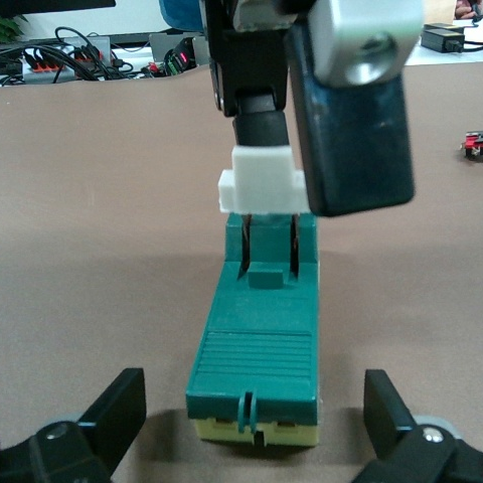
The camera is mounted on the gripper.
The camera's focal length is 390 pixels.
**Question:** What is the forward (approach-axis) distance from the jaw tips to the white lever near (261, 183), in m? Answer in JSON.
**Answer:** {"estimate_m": 0.009}

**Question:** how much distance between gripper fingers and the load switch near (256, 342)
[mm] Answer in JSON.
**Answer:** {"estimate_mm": 37}

